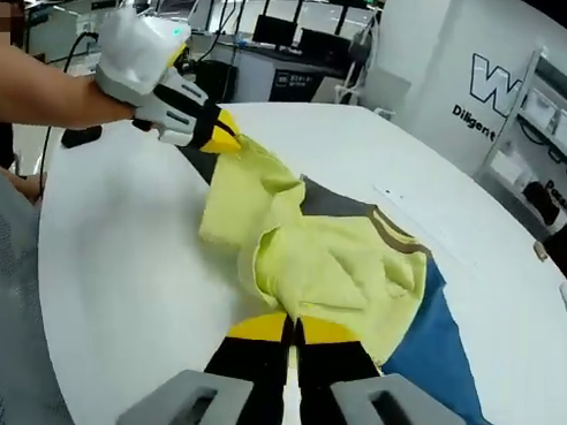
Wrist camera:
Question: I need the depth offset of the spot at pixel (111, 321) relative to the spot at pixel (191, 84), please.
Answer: Looks like -6.5 cm.

